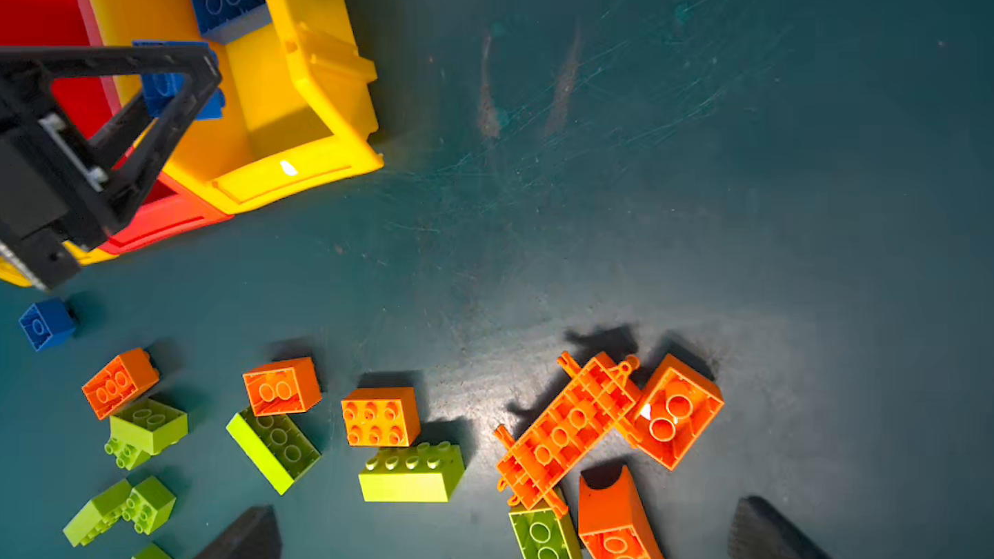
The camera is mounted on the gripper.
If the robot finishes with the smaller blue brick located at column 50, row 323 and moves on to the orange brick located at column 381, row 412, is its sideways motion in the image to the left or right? Right.
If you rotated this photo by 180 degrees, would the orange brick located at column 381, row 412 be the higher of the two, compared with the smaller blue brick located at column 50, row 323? Yes.
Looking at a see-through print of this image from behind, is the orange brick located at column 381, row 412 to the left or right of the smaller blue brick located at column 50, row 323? Left.
